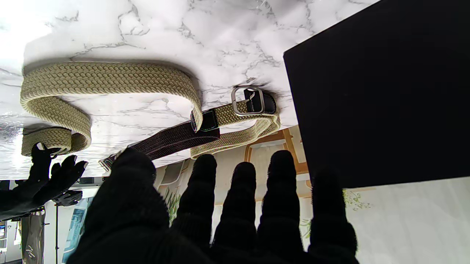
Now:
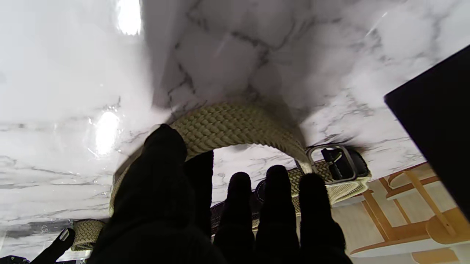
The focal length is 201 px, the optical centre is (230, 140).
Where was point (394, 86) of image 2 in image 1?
[289, 46]
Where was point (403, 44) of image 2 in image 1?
[288, 16]
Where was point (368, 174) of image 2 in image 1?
[275, 113]
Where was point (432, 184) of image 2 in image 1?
hidden
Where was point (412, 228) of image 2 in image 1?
hidden
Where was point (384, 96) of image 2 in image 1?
[283, 52]
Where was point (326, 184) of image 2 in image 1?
[242, 114]
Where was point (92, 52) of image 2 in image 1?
out of view
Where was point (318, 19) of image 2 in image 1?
out of view
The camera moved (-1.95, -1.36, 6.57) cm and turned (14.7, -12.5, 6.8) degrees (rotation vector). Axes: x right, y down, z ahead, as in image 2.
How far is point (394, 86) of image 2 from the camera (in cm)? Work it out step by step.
In image 1: (289, 46)
Lens distortion: small
With the camera's turn undone = (289, 46) rotated by (-14.7, 12.5, -6.8) degrees = (324, 90)
Shift in x = 324 - 394 = -70 px
Pixels from centre = 324 - 230 = 94 px
Depth = (focal length * move right - pixels from centre * move ahead) / shift = (201 * (-1.95) - 94 * 6.57) / (-70) = (-391.95 - 617.58) / (-70) = -1009.53 / (-70) = 14.4 cm
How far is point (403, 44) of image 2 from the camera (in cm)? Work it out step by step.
In image 1: (288, 16)
Lens distortion: small
With the camera's turn undone = (288, 16) rotated by (-14.7, 12.5, -6.8) degrees = (317, 64)
Shift in x = 317 - 403 = -86 px
Pixels from centre = 317 - 230 = 87 px
Depth = (focal length * move right - pixels from centre * move ahead) / shift = (201 * (-1.95) - 87 * 6.57) / (-86) = (-391.95 - 571.59) / (-86) = -963.54 / (-86) = 11.2 cm
